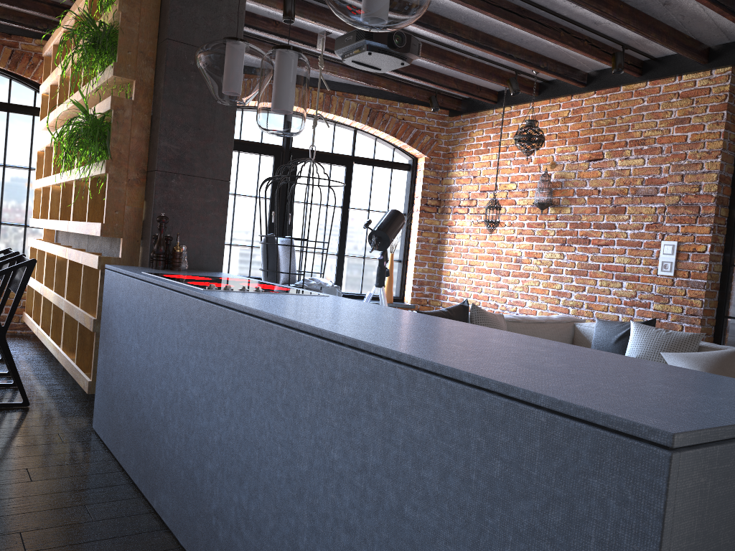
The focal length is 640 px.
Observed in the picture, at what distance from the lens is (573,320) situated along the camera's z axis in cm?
510

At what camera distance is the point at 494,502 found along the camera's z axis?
0.98m

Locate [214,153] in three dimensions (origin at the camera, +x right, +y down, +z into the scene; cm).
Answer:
(-82, -68, 344)

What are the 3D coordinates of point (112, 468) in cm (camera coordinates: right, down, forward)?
(-109, 81, 273)

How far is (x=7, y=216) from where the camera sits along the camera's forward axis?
125 feet

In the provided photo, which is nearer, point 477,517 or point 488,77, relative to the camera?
point 477,517

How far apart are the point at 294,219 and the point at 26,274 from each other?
40910 millimetres

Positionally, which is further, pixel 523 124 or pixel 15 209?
pixel 15 209

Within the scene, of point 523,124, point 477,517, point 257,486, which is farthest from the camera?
point 523,124

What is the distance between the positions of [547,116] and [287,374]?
4.92 meters

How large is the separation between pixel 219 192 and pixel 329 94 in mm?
3347

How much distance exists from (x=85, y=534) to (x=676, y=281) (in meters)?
4.22

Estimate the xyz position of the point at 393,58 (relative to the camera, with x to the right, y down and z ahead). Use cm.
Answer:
(15, -129, 373)

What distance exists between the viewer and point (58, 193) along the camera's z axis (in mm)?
4838

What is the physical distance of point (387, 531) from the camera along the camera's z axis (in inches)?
46.9

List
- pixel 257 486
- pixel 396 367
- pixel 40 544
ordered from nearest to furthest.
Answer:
pixel 396 367 < pixel 257 486 < pixel 40 544

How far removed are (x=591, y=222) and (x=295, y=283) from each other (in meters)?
2.52

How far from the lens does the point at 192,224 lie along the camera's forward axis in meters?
3.40

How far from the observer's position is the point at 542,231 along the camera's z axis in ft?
18.9

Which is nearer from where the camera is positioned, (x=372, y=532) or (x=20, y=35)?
(x=372, y=532)

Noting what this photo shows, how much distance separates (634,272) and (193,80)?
11.7 feet

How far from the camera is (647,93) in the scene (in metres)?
4.98

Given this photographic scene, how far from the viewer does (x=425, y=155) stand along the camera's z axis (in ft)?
22.3
